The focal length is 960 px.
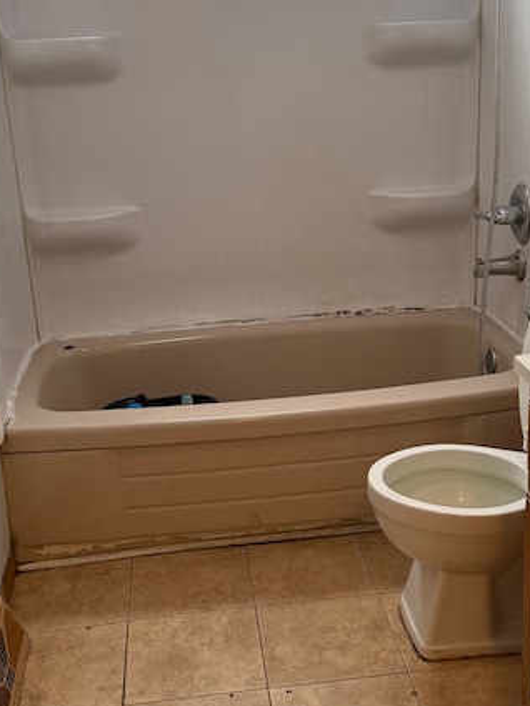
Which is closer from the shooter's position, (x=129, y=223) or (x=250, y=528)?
(x=250, y=528)

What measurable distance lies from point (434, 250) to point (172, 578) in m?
1.52

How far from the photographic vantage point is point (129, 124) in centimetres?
315

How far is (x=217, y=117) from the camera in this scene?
3172mm

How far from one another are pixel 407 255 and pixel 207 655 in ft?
5.45

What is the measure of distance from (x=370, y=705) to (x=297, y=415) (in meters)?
0.80

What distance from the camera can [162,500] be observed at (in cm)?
269

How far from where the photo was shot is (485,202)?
10.7 ft

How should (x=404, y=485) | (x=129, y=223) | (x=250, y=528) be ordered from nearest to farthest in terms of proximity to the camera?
(x=404, y=485) → (x=250, y=528) → (x=129, y=223)

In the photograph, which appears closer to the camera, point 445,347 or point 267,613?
point 267,613

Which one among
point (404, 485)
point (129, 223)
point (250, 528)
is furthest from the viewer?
point (129, 223)

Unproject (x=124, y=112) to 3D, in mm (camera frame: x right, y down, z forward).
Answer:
(-461, -791, 3131)

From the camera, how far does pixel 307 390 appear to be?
3.38m

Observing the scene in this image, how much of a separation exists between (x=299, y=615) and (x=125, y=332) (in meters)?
1.32

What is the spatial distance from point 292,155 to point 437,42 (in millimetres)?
609

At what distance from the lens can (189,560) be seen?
8.90 ft

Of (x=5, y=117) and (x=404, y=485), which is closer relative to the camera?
(x=404, y=485)

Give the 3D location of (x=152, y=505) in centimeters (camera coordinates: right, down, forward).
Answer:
(-31, 42, 269)

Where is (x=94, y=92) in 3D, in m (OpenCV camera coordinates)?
(-0.55, -0.85, 3.10)

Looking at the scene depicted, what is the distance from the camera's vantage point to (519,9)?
2.79m

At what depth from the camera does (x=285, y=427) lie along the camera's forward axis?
2.62m

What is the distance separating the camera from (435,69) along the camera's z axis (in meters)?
3.18

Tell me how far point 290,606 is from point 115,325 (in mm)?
1309
